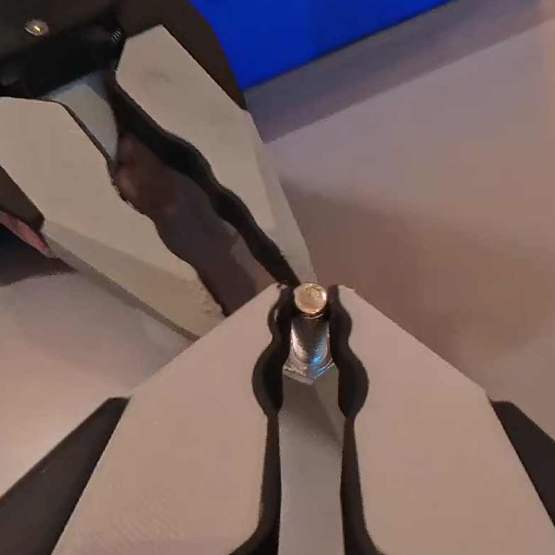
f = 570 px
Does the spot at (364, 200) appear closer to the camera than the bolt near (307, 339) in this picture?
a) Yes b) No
b
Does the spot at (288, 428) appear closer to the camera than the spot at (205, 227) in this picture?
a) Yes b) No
a
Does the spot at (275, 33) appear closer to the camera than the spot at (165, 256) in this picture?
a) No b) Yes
a
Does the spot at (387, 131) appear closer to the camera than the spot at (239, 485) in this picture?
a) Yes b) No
b
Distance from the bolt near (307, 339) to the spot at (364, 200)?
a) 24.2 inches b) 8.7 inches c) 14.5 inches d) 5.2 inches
d
